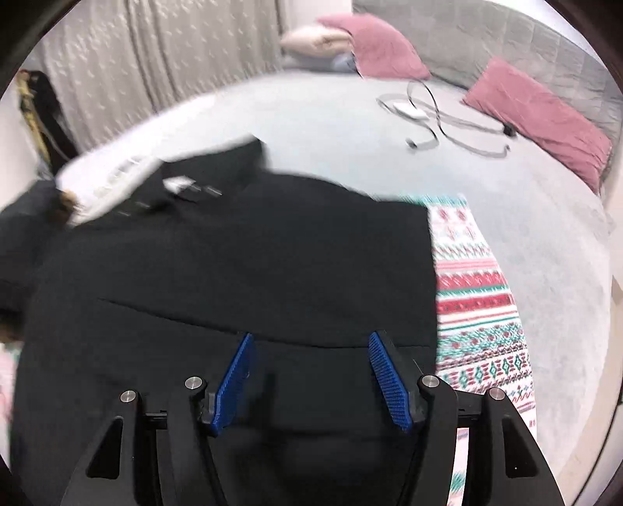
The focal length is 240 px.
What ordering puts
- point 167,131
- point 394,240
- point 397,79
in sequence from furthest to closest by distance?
point 397,79, point 167,131, point 394,240

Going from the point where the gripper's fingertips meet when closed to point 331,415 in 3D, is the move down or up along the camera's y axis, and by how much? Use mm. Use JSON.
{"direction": "down", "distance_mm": 48}

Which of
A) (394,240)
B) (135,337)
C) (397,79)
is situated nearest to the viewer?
(135,337)

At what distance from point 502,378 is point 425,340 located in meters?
0.083

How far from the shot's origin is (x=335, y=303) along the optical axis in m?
0.181

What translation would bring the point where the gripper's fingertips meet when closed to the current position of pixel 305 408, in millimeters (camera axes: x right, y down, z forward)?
(-6, 45, 0)

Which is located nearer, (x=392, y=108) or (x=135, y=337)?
(x=135, y=337)

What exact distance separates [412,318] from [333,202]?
0.150 metres

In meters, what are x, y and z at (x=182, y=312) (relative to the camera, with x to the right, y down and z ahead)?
(-0.107, 0.032, 0.176)

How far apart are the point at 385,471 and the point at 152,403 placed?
13.0 cm

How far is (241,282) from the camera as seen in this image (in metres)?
0.197

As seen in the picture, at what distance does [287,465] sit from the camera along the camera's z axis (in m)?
0.110

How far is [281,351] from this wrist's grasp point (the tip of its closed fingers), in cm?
4.0

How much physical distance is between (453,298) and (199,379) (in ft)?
0.660

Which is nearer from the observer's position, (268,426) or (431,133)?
(268,426)

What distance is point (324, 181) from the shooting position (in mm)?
287

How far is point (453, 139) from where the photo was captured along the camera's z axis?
0.433 m

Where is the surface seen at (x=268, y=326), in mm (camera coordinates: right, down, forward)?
(-32, 38, 170)

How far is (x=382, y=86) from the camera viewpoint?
737mm

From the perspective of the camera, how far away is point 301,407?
13.0cm

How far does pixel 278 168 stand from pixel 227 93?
895 millimetres

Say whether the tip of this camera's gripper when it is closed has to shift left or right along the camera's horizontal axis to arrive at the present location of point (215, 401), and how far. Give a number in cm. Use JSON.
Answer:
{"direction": "left", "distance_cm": 3.2}

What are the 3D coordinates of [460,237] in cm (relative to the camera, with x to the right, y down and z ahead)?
(17.4, -4.3, 24.5)

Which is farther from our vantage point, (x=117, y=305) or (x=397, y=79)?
(x=397, y=79)

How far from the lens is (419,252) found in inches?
8.48

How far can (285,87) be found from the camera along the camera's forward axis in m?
0.769

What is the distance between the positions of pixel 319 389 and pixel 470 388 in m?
0.117
